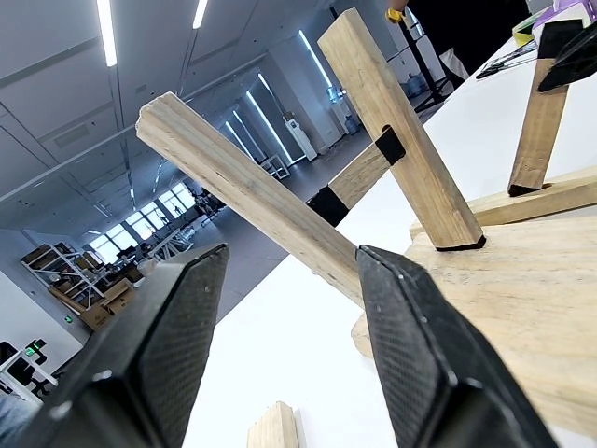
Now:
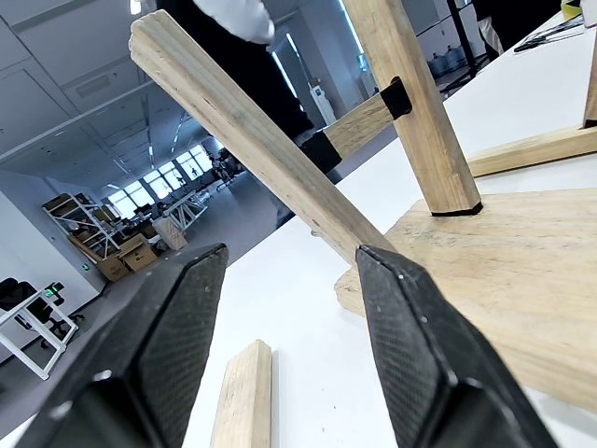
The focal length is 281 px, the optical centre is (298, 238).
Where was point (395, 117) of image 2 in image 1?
[391, 163]
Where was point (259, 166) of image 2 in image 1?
[272, 228]
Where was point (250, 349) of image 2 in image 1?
[272, 413]
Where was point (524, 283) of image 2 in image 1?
[549, 322]
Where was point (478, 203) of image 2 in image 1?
[482, 237]
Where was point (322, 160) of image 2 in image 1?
[330, 213]
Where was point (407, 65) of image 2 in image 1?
[397, 115]
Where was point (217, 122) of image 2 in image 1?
[229, 192]
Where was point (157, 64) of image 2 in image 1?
[166, 143]
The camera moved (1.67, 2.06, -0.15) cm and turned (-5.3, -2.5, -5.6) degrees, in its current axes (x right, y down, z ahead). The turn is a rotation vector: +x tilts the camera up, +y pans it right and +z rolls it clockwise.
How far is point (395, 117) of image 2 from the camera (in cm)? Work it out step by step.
In image 1: (391, 163)
Lens distortion: small
Without the rotation = (391, 163) rotated by (5.3, 2.5, 5.6) degrees = (416, 144)
Shift in y = 144 - 117 = 27 px
Pixels from centre = 144 - 238 = -94 px
Depth = (focal length * move down - pixels from centre * move ahead) / shift = (281 * 2.06 - (-94) * (-0.15)) / 27 = (578.86 - 14.1) / 27 = 564.76 / 27 = 20.9 cm
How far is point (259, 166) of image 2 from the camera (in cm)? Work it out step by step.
In image 1: (272, 228)
Lens distortion: small
Without the rotation = (272, 228) rotated by (5.3, 2.5, 5.6) degrees = (287, 200)
Shift in y = 200 - 166 = 34 px
Pixels from centre = 200 - 238 = -38 px
Depth = (focal length * move down - pixels from centre * move ahead) / shift = (281 * 2.06 - (-38) * (-0.15)) / 34 = (578.86 - 5.7) / 34 = 573.16 / 34 = 16.9 cm
